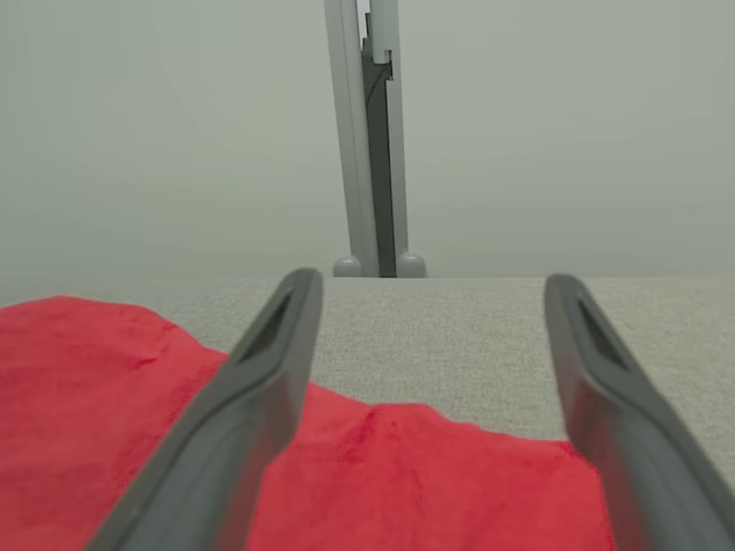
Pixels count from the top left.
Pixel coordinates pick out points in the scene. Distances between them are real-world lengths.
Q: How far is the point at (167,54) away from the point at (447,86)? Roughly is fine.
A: 325 mm.
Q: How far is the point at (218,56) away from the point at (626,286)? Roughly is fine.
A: 520 mm.
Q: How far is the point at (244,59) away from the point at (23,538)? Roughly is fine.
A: 561 mm.
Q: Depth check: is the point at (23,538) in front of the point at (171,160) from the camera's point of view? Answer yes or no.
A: Yes.
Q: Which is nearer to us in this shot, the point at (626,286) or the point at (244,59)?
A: The point at (626,286).
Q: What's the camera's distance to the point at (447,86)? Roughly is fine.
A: 648 mm.
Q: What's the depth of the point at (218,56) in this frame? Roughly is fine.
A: 668 mm.
